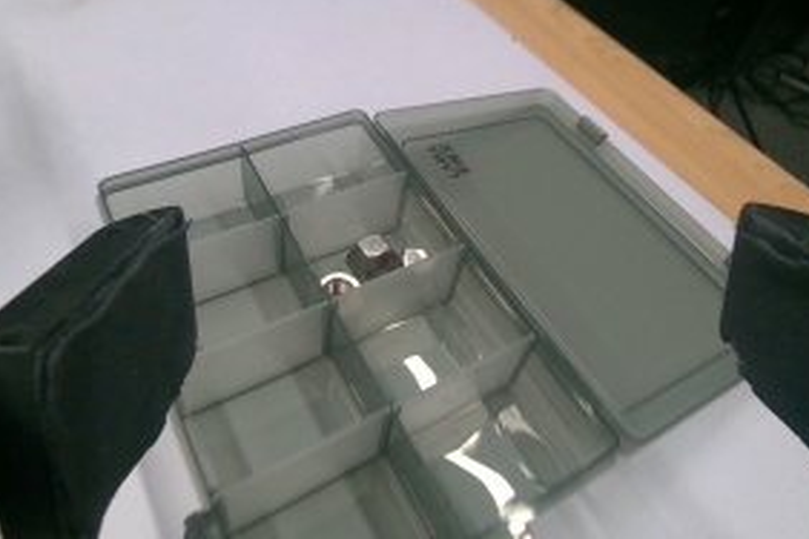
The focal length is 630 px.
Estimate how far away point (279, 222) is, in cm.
26.6
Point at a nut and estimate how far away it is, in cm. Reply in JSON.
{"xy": [374, 259], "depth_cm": 29.1}
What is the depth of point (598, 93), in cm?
43.9
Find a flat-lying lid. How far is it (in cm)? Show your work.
Location: (606, 259)
Opposite edges: (477, 102), (715, 392)
Span in pixels = √((715 - 477)² + (392 - 102)²) = 375 px
Physical span ≈ 19.7 cm
Distance from the camera = focal length · physical span / span in pixels = 630 · 19.7 / 375 = 33.1 cm
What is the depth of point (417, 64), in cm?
42.0
